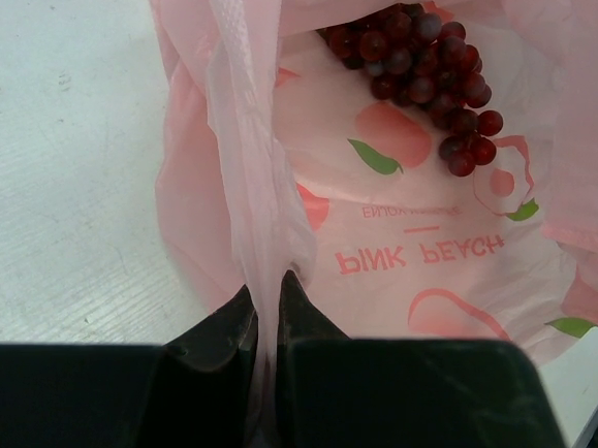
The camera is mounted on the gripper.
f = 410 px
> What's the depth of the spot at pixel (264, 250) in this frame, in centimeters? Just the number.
11.5
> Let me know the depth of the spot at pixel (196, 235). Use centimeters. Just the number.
23.8
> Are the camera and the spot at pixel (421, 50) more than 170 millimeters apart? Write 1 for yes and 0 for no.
1
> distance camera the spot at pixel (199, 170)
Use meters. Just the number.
0.246
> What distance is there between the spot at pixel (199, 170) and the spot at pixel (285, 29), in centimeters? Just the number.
11.6
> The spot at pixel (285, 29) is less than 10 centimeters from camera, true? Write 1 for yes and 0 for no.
0
